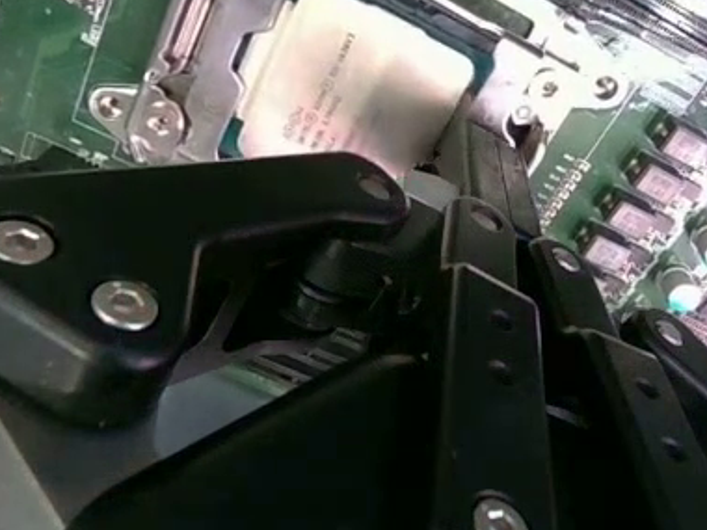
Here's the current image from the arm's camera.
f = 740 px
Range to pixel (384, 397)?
I'd estimate 0.085 m.
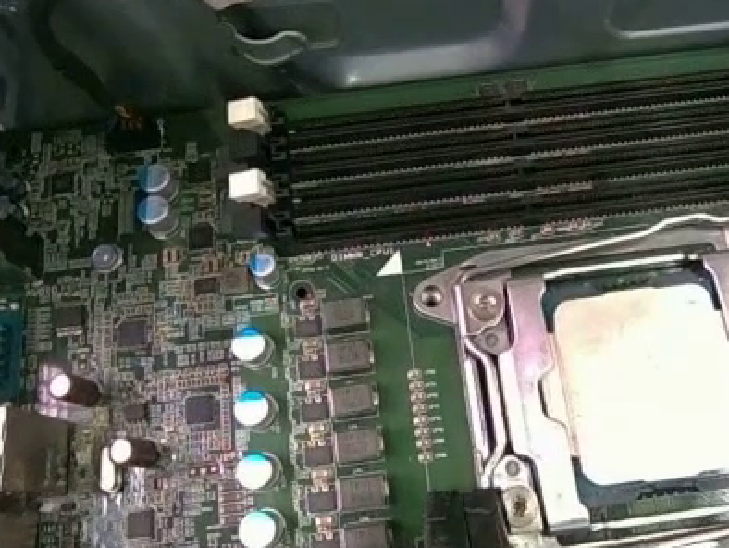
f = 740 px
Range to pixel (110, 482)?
I'd estimate 0.176 m.
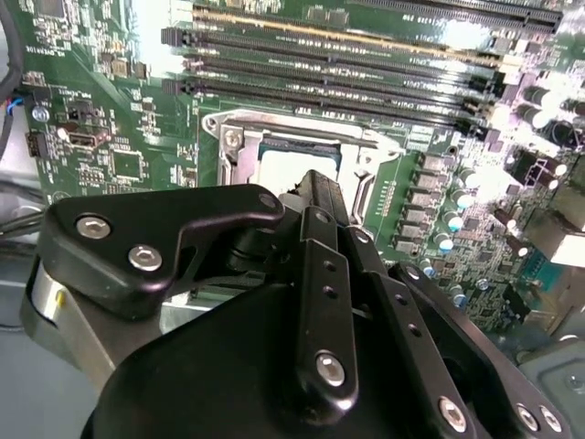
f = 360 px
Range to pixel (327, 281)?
I'd estimate 0.088 m.
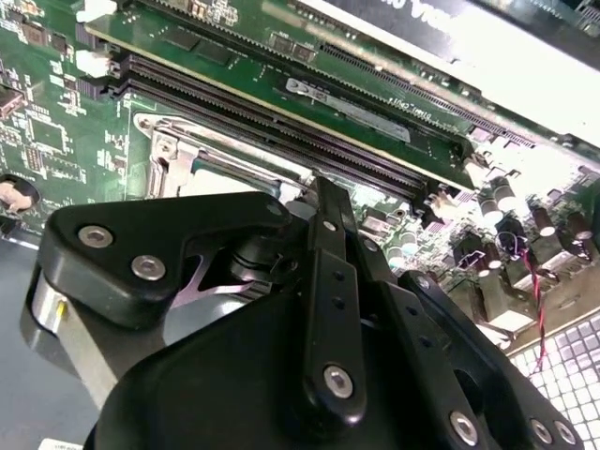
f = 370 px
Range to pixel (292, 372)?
I'd estimate 0.068 m.
